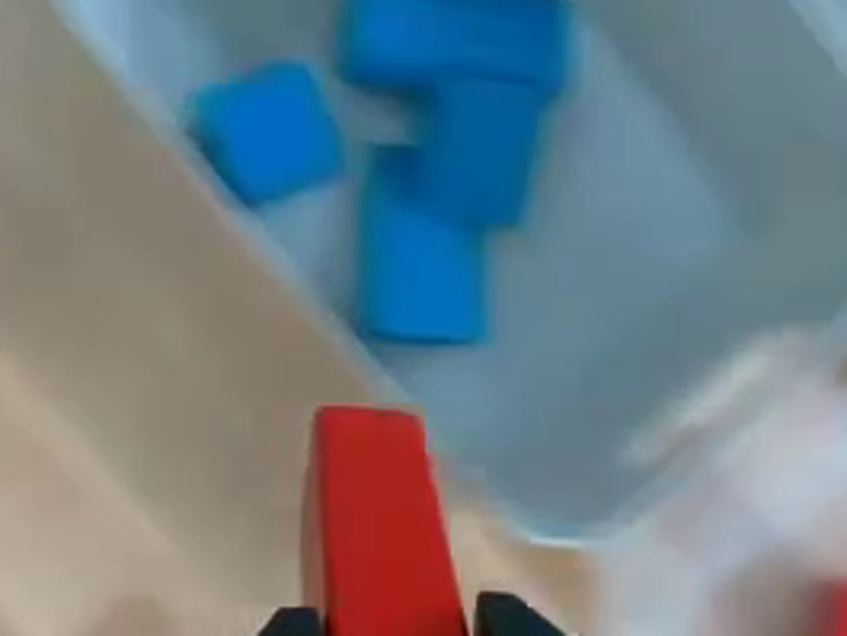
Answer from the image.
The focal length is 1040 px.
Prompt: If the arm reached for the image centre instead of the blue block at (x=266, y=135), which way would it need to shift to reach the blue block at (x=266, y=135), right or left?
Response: Left.

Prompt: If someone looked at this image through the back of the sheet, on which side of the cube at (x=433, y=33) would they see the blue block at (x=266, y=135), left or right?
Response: Right.

